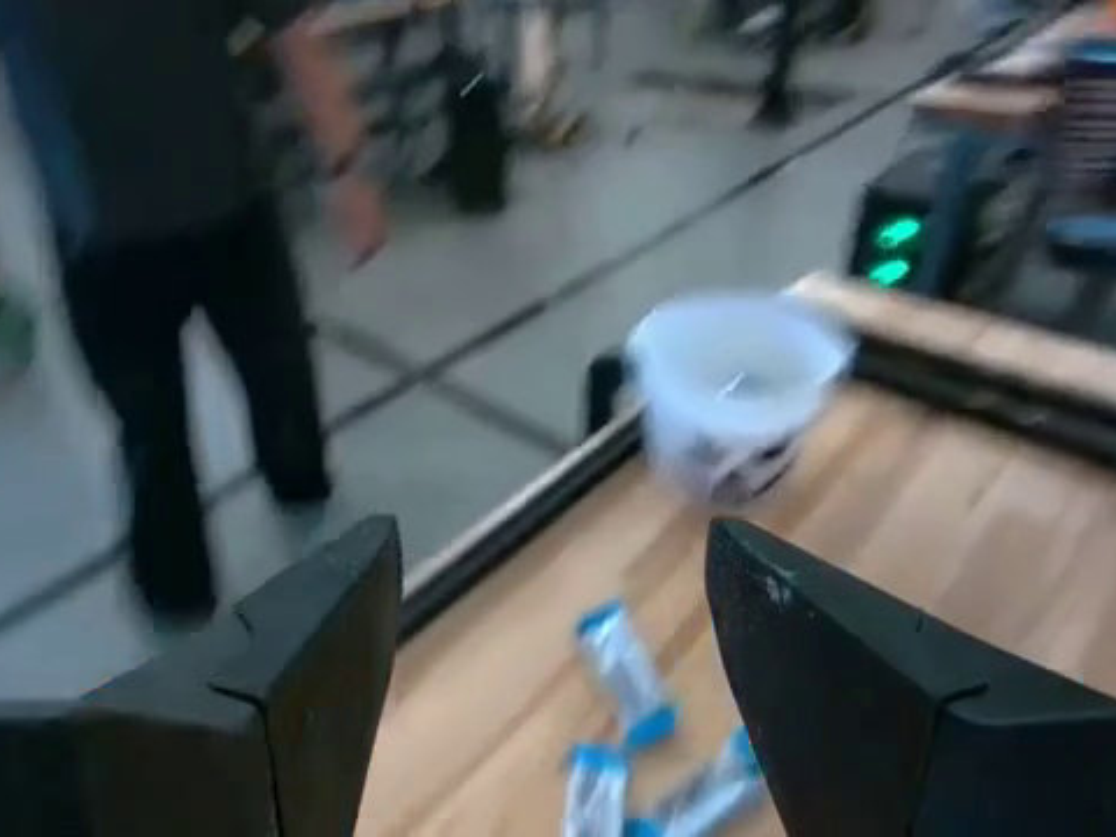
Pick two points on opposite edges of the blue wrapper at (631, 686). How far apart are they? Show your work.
Real size: about 8.7 cm
Edge pixels: (597, 610), (656, 742)
Size in the image = sqrt((656 - 597)^2 + (742 - 610)^2) = 145 px
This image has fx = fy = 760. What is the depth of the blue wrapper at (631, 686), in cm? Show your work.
Distance = focal length * real size / size in the image = 760 * 8.7 / 145 = 45.6 cm
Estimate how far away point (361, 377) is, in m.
2.401
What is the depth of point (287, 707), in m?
0.062
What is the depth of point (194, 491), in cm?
144.8
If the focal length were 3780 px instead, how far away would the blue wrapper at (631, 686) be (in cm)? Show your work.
Distance = focal length * real size / size in the image = 3780 * 8.7 / 145 = 226.8 cm
